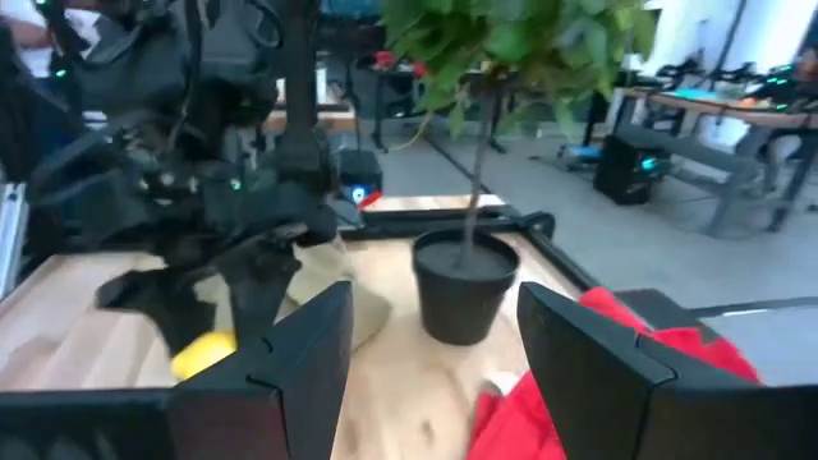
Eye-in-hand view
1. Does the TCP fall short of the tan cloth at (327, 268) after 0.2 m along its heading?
yes
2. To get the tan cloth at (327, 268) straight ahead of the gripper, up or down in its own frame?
down
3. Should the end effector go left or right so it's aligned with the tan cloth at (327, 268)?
left
